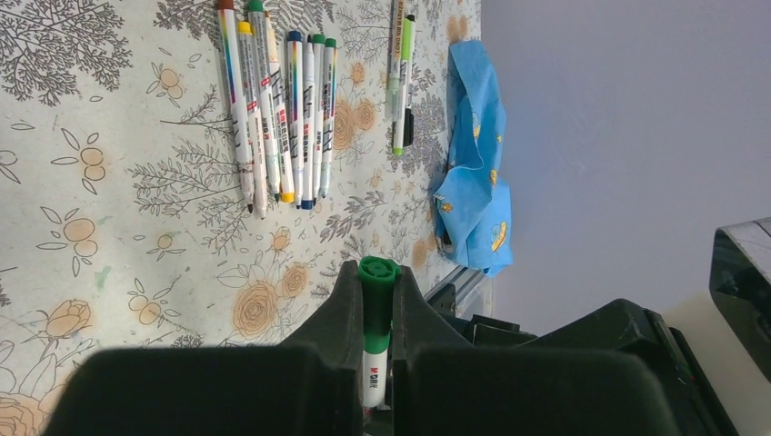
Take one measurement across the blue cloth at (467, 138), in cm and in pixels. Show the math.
Physical size ≈ 32.4 cm
Endpoints: (462, 43), (476, 268)
Size in pixels = sqrt((476 - 462)^2 + (268 - 43)^2) = 225 px
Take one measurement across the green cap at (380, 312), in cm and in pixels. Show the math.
Physical size ≈ 3.3 cm
Endpoints: (380, 258), (380, 352)
Size in pixels = 352 - 258 = 94 px
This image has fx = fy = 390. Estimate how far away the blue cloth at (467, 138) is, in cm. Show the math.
Distance from the camera = focal length * physical size / size in pixels = 390 * 32.4 / 225 = 56.2 cm
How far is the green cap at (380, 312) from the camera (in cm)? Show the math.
Distance from the camera = focal length * physical size / size in pixels = 390 * 3.3 / 94 = 13.7 cm
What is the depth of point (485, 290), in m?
0.759
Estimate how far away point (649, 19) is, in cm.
54.5
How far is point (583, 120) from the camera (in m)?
0.623
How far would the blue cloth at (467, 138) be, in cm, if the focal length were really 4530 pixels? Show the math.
Distance from the camera = focal length * physical size / size in pixels = 4530 * 32.4 / 225 = 652.3 cm
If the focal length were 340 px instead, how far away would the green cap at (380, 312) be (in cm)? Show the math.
Distance from the camera = focal length * physical size / size in pixels = 340 * 3.3 / 94 = 11.9 cm
